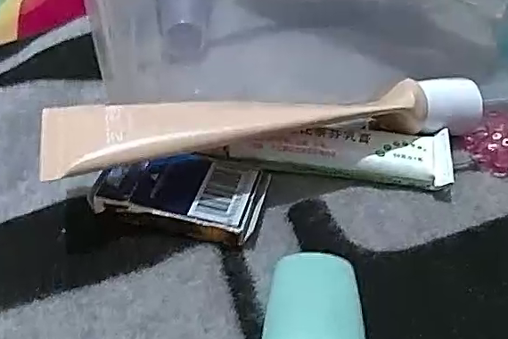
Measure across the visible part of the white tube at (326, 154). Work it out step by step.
Physical size ≈ 7.0 cm
Opposite edges: (234, 149), (452, 161)
Size in the image = sqrt((452 - 234)^2 + (161 - 149)^2) = 218 px
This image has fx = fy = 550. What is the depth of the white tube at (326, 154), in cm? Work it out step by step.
Distance from the camera = focal length * physical size / size in the image = 550 * 7.0 / 218 = 17.7 cm
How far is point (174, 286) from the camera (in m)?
0.15
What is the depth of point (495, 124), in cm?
19.9
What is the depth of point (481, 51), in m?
0.19
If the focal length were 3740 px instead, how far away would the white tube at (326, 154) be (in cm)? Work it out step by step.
Distance from the camera = focal length * physical size / size in the image = 3740 * 7.0 / 218 = 120.1 cm
